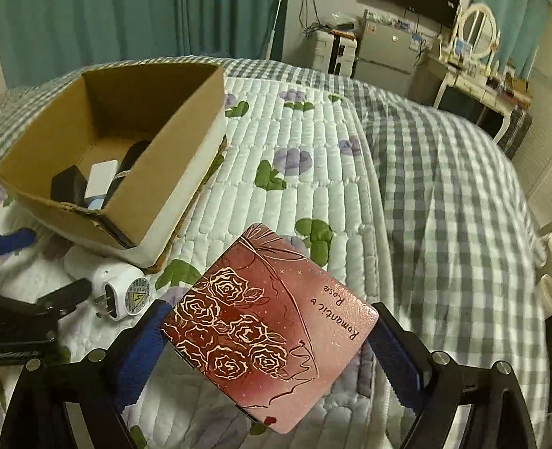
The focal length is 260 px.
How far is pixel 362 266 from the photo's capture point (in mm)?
168

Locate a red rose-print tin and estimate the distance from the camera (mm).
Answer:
(270,331), 90 mm

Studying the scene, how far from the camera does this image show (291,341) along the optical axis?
0.09 m

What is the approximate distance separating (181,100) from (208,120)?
0.07 metres

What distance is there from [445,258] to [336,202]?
0.11 metres

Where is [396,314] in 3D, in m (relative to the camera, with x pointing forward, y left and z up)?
(0.148, -0.080, -0.059)

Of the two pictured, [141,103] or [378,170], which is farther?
[141,103]

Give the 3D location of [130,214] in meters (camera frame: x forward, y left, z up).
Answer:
(0.159, 0.102, 0.007)

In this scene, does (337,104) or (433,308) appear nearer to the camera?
(433,308)

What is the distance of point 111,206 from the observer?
0.14 meters

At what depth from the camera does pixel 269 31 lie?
1587 mm

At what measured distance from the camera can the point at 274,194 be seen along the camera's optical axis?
0.809 feet

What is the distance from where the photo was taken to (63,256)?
210 millimetres

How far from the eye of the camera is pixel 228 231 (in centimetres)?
22.8

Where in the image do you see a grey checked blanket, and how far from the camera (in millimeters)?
(448, 186), 185 millimeters

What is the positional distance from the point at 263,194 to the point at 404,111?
23.2cm

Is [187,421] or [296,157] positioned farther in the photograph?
[296,157]

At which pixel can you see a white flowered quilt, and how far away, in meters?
(303, 186), 0.248 meters

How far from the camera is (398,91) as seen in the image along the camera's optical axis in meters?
1.46

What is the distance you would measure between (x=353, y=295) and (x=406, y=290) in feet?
0.27
